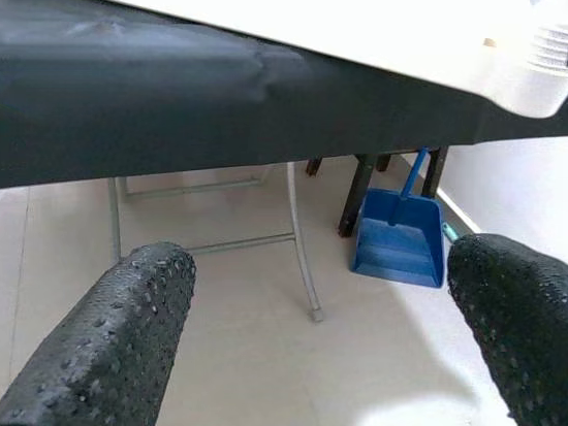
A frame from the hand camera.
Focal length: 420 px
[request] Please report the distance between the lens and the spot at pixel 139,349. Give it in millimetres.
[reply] approximately 69 mm
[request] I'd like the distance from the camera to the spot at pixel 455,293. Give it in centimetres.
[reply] approximately 9.8 cm
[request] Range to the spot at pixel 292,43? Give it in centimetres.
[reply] approximately 37.9 cm
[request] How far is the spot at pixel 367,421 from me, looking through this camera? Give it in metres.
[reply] approximately 0.853 m
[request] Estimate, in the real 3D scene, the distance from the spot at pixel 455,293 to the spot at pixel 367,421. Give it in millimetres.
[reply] approximately 869 mm
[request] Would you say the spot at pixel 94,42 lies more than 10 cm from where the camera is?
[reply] yep
